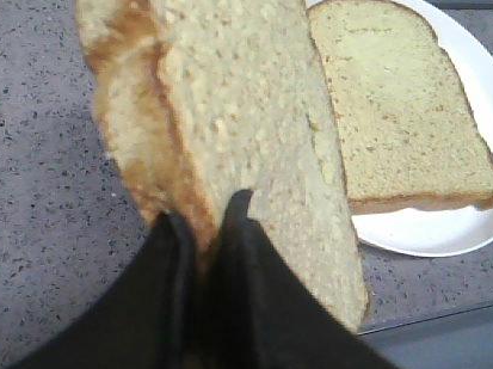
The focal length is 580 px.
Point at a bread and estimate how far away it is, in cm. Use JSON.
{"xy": [416, 151], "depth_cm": 31.4}
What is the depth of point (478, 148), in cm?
33.1
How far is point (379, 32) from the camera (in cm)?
35.0
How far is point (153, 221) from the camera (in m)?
0.12
